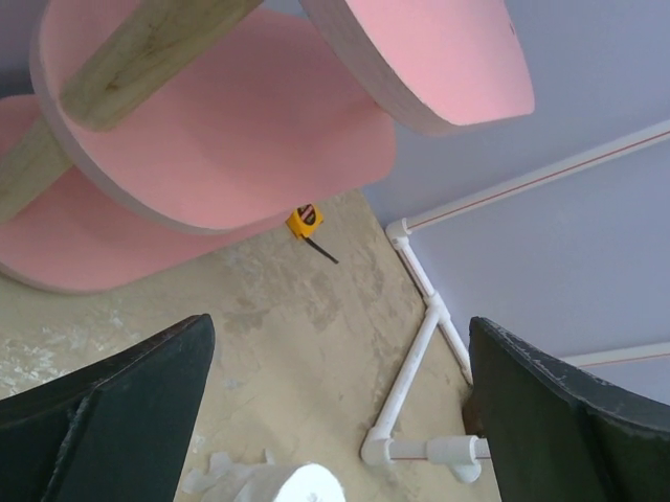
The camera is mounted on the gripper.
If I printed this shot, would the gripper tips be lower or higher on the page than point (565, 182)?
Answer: lower
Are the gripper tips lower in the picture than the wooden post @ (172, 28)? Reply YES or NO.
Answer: YES
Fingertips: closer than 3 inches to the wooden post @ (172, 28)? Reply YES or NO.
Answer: NO
